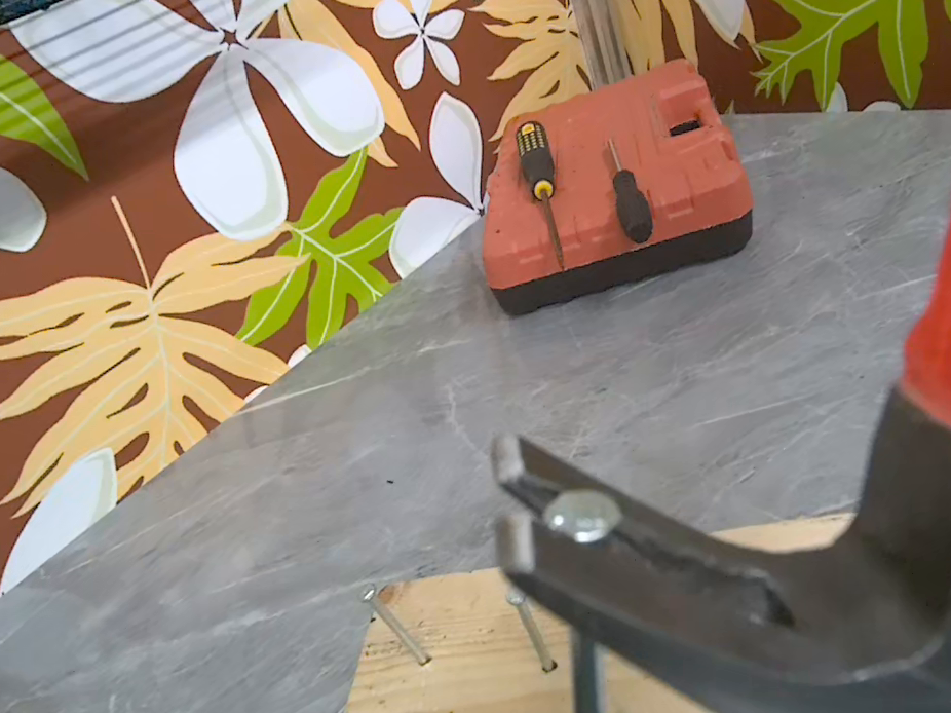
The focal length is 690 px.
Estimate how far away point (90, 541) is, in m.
0.484
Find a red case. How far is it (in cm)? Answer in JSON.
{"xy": [657, 116], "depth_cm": 55.4}
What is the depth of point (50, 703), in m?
0.380
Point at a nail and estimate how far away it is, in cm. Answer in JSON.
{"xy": [404, 634], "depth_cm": 28.0}
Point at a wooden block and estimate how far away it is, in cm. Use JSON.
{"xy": [480, 685], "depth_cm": 25.5}
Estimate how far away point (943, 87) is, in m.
0.595
